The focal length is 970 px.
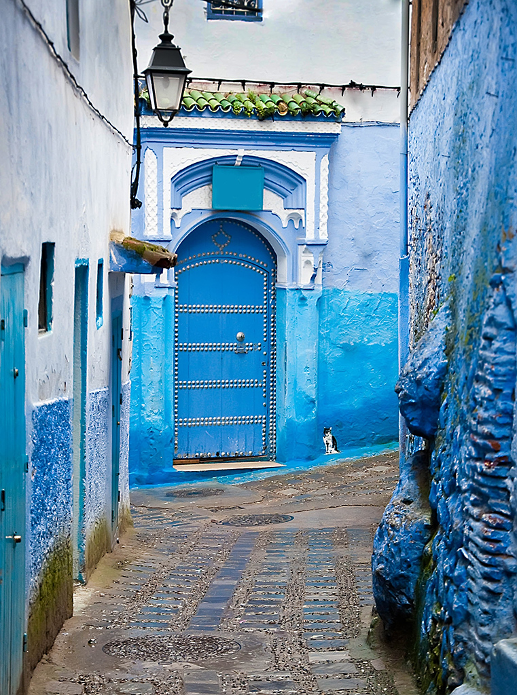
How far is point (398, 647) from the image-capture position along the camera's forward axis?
537 centimetres

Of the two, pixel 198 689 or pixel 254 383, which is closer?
pixel 198 689

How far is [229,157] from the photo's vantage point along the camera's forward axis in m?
12.2

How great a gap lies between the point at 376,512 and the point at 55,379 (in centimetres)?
507

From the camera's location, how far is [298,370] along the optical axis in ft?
42.4

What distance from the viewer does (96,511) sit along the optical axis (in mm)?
7309

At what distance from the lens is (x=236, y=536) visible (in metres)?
8.88

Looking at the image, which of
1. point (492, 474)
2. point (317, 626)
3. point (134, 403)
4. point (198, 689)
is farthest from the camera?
point (134, 403)

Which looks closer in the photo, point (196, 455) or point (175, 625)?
point (175, 625)

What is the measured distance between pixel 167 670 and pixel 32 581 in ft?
2.93

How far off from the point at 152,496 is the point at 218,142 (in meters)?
4.44

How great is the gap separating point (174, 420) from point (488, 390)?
898cm

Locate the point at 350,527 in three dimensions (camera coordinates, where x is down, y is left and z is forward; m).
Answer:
(1.69, -0.86, 9.12)

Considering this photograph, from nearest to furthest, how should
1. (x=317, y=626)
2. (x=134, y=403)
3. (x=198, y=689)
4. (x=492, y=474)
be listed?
(x=492, y=474)
(x=198, y=689)
(x=317, y=626)
(x=134, y=403)

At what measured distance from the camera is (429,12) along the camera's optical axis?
20.6 feet

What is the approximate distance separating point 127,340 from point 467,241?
210 inches

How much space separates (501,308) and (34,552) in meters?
2.72

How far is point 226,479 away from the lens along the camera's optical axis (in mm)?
12352

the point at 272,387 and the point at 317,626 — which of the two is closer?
the point at 317,626

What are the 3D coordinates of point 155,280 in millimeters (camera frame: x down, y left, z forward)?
(-833, 1278, 12117)

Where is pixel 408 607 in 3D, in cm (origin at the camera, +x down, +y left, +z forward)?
(136, -78, 508)

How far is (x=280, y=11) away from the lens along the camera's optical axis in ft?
42.3

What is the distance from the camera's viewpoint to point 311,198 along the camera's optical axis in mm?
12523
